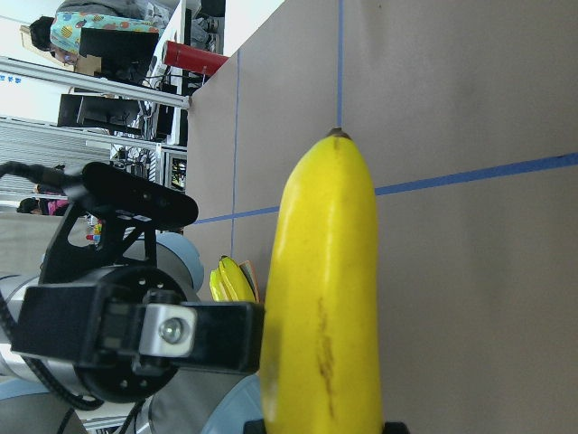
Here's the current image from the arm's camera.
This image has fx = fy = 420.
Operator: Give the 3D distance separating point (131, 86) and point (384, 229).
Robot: 98.8 cm
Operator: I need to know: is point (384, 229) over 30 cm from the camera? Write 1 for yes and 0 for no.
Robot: 1
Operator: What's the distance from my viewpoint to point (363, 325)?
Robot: 14.8 cm
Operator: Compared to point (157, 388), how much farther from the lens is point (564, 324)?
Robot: 12.5 cm
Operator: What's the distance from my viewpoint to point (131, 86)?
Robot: 121.8 cm
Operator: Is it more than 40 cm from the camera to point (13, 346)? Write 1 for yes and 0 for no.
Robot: 0
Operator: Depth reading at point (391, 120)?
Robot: 52.6 cm
